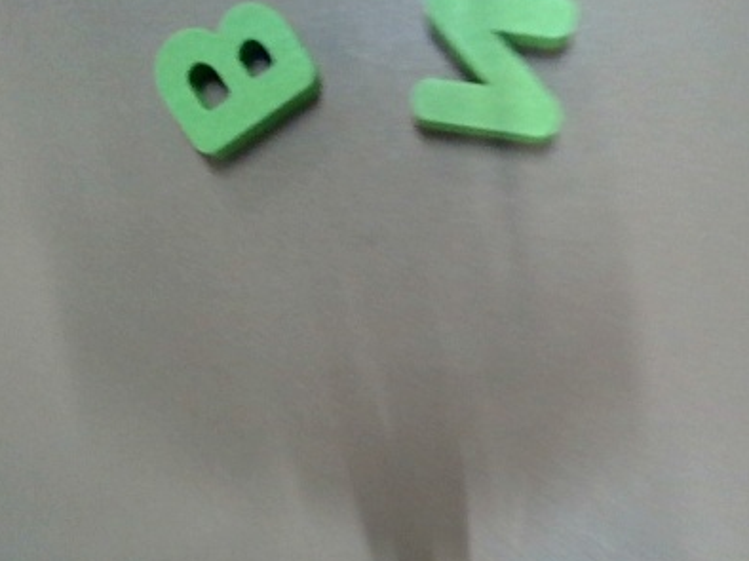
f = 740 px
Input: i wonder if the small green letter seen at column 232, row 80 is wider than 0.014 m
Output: yes
